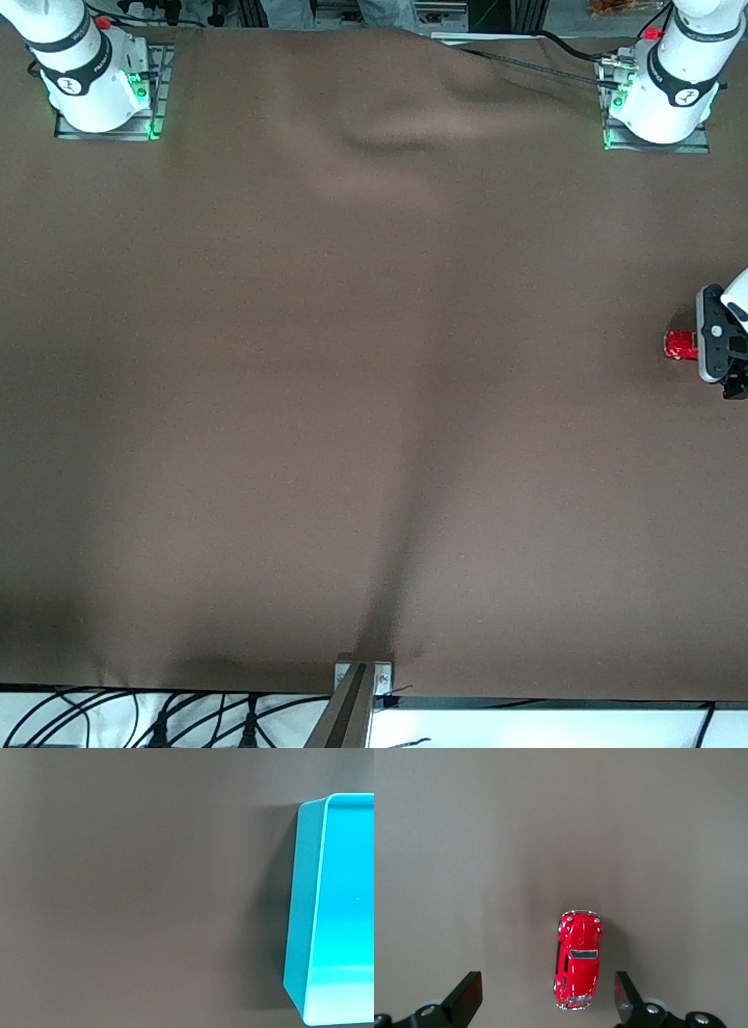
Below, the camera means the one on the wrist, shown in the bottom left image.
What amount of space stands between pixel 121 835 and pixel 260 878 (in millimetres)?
220

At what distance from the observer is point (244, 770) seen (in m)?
0.559

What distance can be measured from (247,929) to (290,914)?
0.231 feet

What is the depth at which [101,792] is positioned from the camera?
536mm

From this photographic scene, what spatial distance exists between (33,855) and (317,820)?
393mm

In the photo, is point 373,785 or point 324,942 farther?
point 324,942

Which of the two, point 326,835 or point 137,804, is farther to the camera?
point 326,835

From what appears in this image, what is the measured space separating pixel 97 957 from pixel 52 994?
97 millimetres

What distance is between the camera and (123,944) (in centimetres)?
58.7

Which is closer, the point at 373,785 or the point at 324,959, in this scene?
the point at 373,785

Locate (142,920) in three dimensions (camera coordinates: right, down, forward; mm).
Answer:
(-68, 50, 583)

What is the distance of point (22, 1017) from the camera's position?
588 mm

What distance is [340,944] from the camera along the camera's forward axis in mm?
641

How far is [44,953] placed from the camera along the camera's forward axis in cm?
57.1

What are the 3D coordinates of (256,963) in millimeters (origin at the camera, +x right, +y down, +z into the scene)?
(113, 125, 627)

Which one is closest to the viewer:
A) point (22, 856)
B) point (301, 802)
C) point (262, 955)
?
point (22, 856)

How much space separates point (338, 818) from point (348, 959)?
0.234 meters

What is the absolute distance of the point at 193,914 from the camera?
0.593 metres

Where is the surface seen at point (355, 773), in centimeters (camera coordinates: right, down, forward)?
(24.5, -16.7, 58.4)

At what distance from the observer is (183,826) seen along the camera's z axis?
563mm

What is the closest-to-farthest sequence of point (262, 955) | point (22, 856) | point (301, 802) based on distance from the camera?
point (22, 856)
point (301, 802)
point (262, 955)

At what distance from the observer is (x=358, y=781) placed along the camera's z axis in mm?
587

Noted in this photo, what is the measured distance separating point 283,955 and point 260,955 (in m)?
0.040
